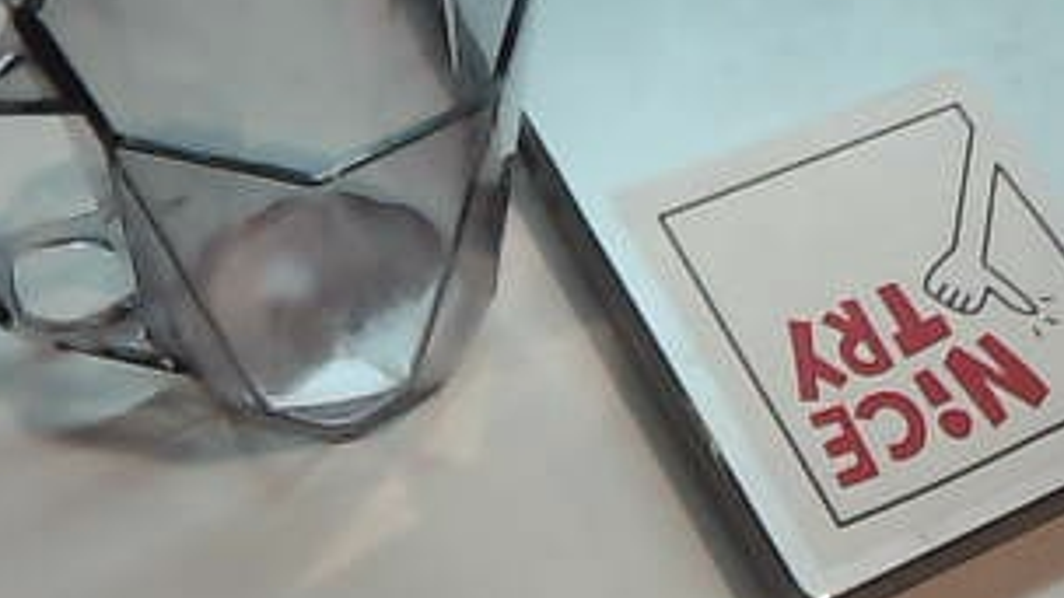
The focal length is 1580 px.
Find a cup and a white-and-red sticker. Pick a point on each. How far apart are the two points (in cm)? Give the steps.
Cup: pixel (246, 222), depth ≈ 24.6 cm
White-and-red sticker: pixel (908, 326), depth ≈ 32.3 cm
Difference in the image plane ≈ 11.8 cm
Depth difference = 32.3 − 24.6 = 7.7 cm
Total distance = √(difference in the image plane² + depth difference²) = √(11.8² + 7.7²) = 14.1 cm
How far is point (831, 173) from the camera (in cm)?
34.3
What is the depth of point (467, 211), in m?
0.268
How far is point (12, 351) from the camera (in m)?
0.325
